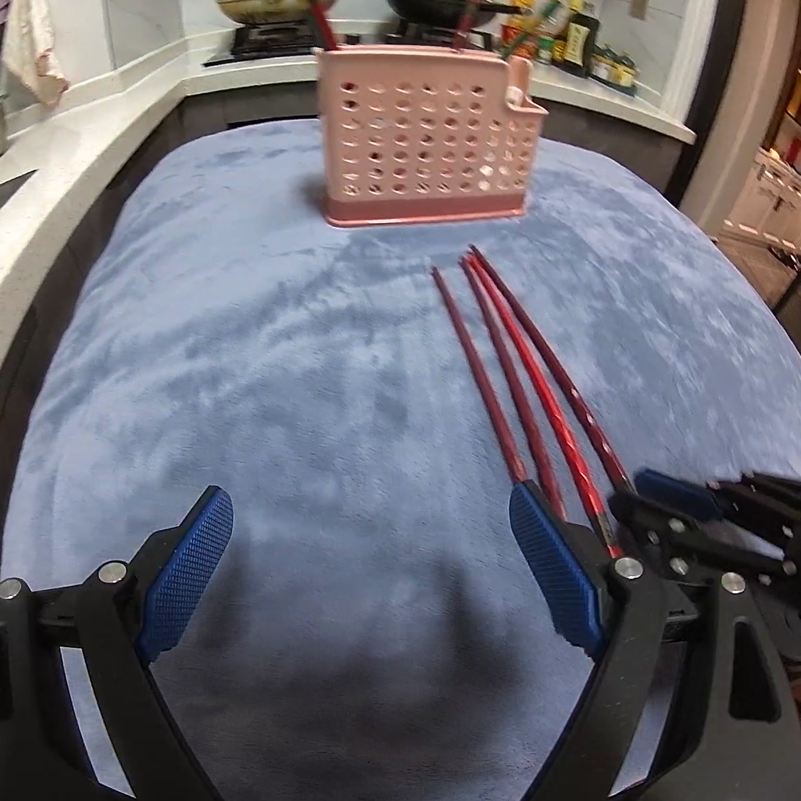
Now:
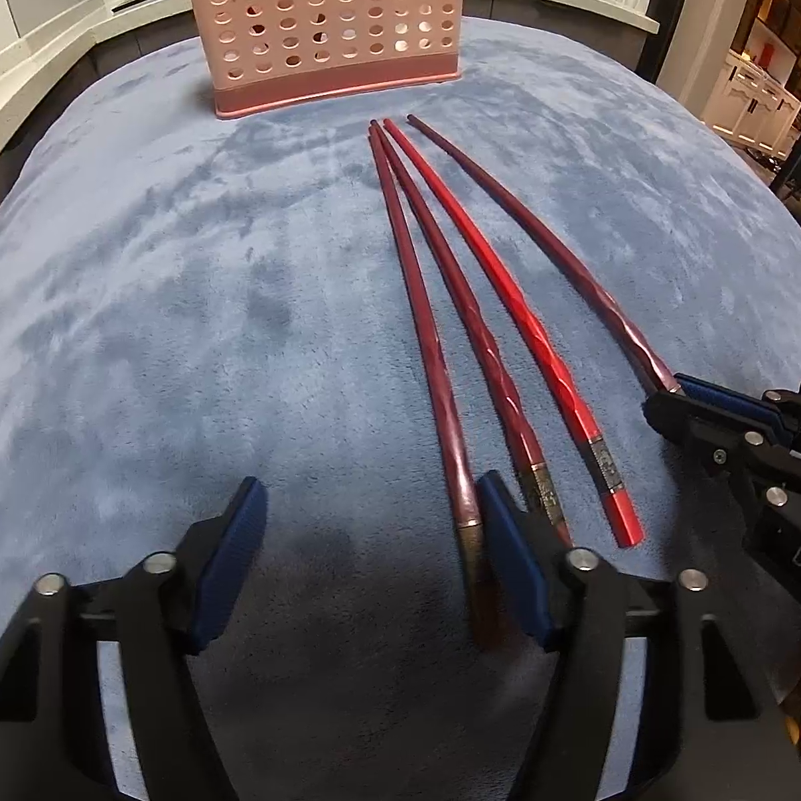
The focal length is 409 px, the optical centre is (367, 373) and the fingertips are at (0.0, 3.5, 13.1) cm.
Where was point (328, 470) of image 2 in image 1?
[433, 519]
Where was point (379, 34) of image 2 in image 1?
[469, 174]
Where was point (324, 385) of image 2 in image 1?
[430, 465]
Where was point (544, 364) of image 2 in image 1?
[572, 463]
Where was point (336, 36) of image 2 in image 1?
[436, 173]
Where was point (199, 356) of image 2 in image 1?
[341, 433]
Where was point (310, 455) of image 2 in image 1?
[421, 508]
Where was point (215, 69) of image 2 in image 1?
[334, 181]
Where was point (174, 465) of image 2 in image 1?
[321, 507]
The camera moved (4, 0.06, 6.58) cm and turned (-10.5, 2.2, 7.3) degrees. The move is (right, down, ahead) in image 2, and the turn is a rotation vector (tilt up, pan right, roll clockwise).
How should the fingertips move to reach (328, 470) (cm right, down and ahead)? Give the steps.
In image 1: (433, 519)
Lens distortion: small
Without the rotation = (433, 519) rotated by (10.5, -2.2, -7.3) degrees = (427, 430)
Shift in x = 427 − 328 = 99 px
Pixels from centre = 427 − 367 = 60 px
Depth = (focal length × move right − pixels from centre × move ahead) / shift = (409 × 4 − 60 × 6.58) / 99 = (1636 − 394.8) / 99 = 1241.2 / 99 = 12.5 cm
Right of the camera = (x − centre x) × depth / focal length = (328 − 367) × 12.5 / 409 = -1.2 cm
Down from the camera = (y − centre y) × depth / focal length = (470 − 373) × 12.5 / 409 = 3.0 cm
Offset = (right, down, depth) − fingertips = (-1.2, 3.0, 12.5) − (0.0, 3.5, 13.1) = (-1.2, -0.5, -0.6) cm
Is that point where the fingertips would close? yes
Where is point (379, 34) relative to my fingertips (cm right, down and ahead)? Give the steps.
In image 1: (469, 174)
Lens distortion: too large to triangulate
Estimated depth ≈ 19.9 cm
Right of the camera ≈ 0.8 cm
Down from the camera ≈ -22.2 cm
Offset = (right, down, depth) − fingertips = (0.8, -22.2, 19.9) − (0.0, 3.5, 13.1) = (0.8, -25.7, 6.8) cm
Is that point where the fingertips would close? no
